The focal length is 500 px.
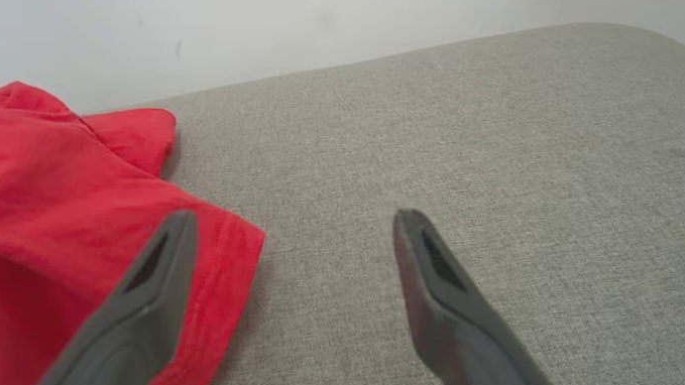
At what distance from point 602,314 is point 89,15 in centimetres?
56.0

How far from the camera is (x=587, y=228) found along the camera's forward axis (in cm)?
23.2

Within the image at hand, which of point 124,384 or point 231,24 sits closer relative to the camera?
point 124,384

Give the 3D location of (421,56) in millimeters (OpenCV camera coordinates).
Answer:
(69, -119, 433)

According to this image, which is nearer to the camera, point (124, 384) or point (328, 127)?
point (124, 384)

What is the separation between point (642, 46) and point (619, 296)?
0.290 metres

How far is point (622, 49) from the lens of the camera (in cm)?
40.1

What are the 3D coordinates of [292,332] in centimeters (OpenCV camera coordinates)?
(-2.0, 5.6, 20.3)

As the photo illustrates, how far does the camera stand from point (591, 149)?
11.04 inches

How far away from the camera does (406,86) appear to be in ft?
1.220

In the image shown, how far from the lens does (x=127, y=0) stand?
1.717ft

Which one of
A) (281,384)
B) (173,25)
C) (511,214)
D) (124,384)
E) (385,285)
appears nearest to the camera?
(124,384)

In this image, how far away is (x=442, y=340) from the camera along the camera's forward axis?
0.274 feet

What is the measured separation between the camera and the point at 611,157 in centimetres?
27.3

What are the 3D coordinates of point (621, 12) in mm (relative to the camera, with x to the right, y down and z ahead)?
(341, -221, 610)

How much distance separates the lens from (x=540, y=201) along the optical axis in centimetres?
24.9

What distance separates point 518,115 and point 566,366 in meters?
0.174

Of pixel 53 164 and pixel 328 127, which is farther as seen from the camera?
pixel 328 127

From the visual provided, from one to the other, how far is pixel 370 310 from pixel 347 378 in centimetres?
3.0

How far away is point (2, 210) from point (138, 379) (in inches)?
4.87

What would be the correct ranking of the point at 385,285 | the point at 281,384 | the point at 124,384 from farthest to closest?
the point at 385,285 → the point at 281,384 → the point at 124,384

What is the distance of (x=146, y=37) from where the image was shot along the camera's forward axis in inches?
21.65

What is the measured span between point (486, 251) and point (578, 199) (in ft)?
0.196
